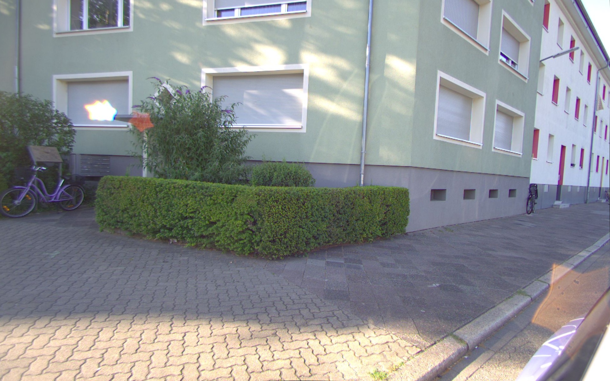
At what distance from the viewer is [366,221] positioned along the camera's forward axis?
656cm

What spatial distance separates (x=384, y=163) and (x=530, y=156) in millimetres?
9385

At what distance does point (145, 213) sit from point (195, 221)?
0.99 metres

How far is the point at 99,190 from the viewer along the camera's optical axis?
572 cm

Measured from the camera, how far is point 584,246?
24.5 ft

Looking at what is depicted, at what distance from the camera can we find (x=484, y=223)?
9.84 metres

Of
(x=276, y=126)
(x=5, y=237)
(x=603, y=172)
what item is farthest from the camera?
(x=603, y=172)

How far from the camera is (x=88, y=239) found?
5293 millimetres

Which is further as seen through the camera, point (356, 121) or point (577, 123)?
point (577, 123)

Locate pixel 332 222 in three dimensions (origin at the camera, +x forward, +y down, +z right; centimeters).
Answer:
(566, 61, 57)

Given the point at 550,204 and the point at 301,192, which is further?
the point at 550,204

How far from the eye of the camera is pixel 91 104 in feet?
34.4

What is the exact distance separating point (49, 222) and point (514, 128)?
15.6 meters

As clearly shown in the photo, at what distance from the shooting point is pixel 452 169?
9.05 m

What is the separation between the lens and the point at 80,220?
22.6 ft

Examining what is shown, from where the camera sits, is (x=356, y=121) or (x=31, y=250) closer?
(x=31, y=250)

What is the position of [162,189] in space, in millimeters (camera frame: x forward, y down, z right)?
(5270, 45, -2315)

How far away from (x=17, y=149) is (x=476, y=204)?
13.2 metres

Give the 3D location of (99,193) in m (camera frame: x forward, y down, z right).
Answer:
(5.73, 0.12, -3.65)

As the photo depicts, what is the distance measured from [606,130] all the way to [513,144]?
22858mm

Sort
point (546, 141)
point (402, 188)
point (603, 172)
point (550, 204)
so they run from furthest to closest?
point (603, 172), point (550, 204), point (546, 141), point (402, 188)

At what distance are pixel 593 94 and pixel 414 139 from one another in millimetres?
24128

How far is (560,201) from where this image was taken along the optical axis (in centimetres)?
1835
